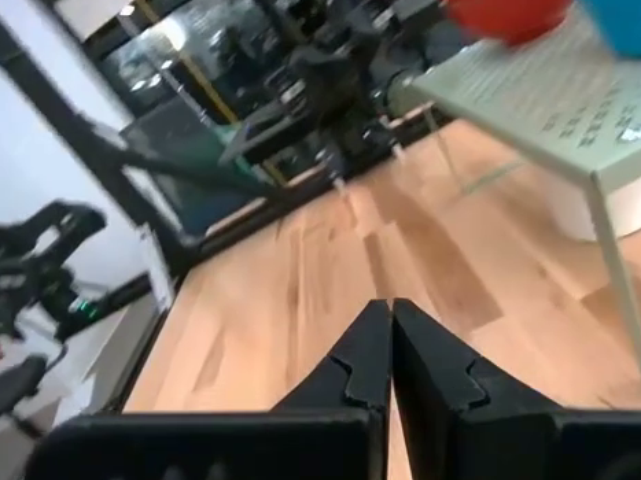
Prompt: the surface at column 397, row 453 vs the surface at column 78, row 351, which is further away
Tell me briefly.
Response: The surface at column 78, row 351 is the farther one.

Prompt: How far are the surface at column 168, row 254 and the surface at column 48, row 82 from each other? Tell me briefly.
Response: About 30.9 cm apart.

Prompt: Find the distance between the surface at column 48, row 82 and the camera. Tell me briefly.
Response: 66.7 cm.

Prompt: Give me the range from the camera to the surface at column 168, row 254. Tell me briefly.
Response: It's roughly 79.1 cm from the lens.

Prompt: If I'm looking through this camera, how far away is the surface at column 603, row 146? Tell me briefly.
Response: 16.4 cm, roughly.

